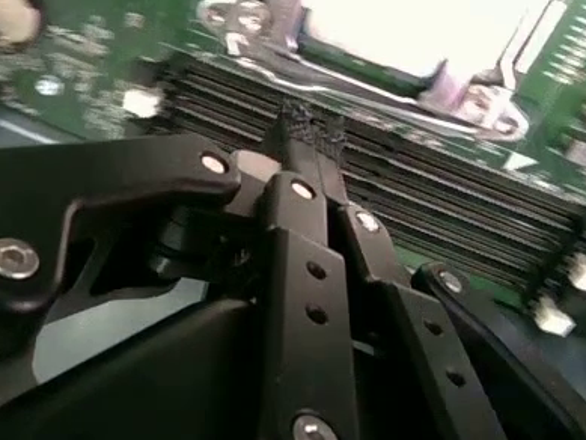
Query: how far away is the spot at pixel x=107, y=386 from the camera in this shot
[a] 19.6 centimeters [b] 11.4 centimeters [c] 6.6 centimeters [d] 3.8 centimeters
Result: c
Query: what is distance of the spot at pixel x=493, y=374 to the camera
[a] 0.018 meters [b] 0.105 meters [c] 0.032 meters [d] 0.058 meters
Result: b
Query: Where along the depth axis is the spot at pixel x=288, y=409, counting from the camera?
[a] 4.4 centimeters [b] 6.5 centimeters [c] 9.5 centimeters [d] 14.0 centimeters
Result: b
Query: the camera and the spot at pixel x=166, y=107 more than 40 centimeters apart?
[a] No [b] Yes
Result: a
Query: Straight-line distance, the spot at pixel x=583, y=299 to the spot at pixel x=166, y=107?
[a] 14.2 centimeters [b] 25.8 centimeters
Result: a
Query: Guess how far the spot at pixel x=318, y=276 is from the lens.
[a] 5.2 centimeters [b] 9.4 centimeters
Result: b
